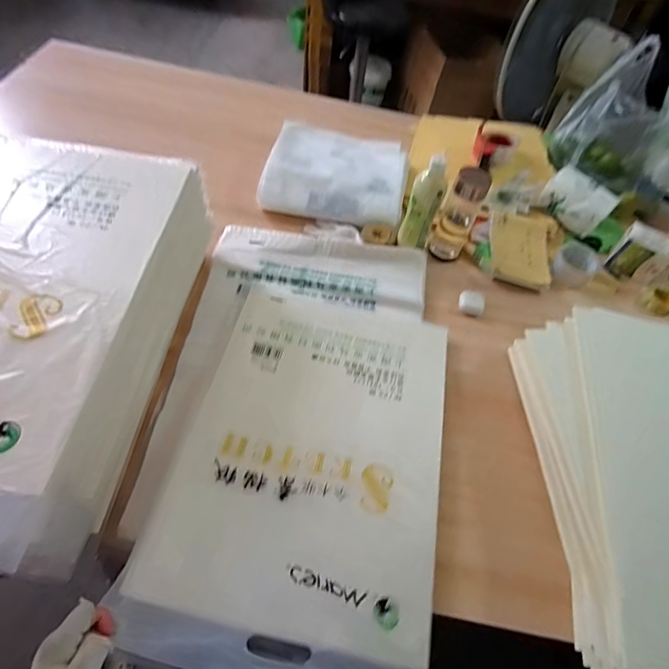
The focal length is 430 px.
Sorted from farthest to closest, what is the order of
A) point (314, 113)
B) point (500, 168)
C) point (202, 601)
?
point (314, 113), point (500, 168), point (202, 601)

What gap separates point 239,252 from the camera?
2.784 ft

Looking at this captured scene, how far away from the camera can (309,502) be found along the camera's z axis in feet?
1.890

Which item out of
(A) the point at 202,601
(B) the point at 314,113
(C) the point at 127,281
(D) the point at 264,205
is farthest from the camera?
(B) the point at 314,113

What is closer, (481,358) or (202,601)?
(202,601)

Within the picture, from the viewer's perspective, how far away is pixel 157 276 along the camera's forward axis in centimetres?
61.5

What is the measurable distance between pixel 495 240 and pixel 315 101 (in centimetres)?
71.3

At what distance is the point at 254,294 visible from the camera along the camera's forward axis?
2.620 ft

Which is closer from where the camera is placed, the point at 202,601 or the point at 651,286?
the point at 202,601

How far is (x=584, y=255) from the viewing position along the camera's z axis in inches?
36.64

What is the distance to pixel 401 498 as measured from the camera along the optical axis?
1.956 feet

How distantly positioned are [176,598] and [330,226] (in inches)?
28.94

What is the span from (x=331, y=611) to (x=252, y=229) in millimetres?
685

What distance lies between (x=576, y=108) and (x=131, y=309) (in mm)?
1124

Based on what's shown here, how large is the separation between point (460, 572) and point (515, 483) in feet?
0.496

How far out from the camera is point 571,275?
3.007 ft

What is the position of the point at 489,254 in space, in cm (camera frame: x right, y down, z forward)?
(32.7, -16.7, 91.4)

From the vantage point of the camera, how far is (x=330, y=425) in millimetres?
658

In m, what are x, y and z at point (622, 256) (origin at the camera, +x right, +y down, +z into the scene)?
(0.626, -0.167, 0.940)

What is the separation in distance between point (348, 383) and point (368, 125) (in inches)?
32.95

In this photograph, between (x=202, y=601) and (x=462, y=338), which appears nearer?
(x=202, y=601)

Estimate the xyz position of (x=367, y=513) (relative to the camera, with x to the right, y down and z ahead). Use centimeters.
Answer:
(4.6, 24.8, 58.0)

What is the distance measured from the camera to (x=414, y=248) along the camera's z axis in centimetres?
87.3
